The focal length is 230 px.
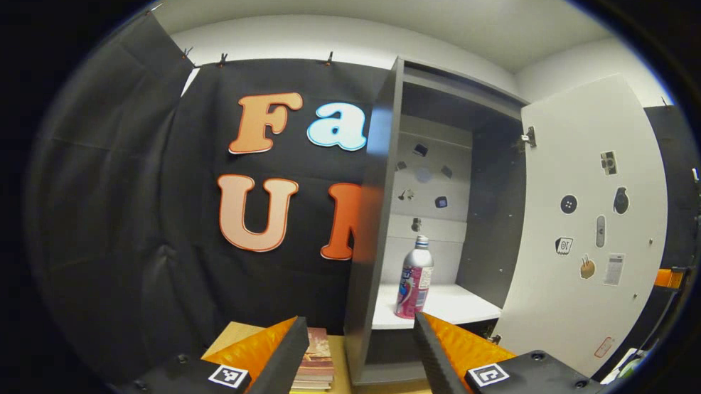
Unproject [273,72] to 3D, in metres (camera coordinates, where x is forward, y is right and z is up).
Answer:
(0.854, -0.354, 0.651)

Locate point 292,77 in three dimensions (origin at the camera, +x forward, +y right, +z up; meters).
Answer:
(0.871, -0.262, 0.612)

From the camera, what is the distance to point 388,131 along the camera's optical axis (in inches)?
16.21

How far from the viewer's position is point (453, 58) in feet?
3.47

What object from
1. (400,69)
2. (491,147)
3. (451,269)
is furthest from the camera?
(451,269)

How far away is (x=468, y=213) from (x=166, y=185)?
3.878ft

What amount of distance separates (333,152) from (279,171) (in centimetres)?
22.2

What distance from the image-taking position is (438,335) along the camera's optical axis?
10.1cm

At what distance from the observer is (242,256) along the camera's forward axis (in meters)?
0.79

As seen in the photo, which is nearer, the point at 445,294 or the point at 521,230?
the point at 521,230

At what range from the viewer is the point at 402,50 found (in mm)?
989

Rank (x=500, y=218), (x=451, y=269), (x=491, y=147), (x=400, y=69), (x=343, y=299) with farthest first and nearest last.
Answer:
1. (x=343, y=299)
2. (x=451, y=269)
3. (x=491, y=147)
4. (x=500, y=218)
5. (x=400, y=69)

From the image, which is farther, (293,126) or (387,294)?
(293,126)

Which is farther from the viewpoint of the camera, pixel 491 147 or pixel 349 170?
pixel 349 170

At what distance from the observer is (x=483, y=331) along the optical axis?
423 mm

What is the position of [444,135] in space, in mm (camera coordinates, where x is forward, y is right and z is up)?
(735, 331, 255)

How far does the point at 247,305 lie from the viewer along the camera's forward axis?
2.556 feet

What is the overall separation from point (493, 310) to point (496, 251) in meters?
0.19

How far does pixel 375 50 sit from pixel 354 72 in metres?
0.25

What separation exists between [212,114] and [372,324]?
105.4 centimetres

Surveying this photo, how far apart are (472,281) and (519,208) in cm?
30.6

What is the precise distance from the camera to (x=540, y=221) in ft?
1.19

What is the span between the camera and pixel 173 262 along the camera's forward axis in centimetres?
70.2
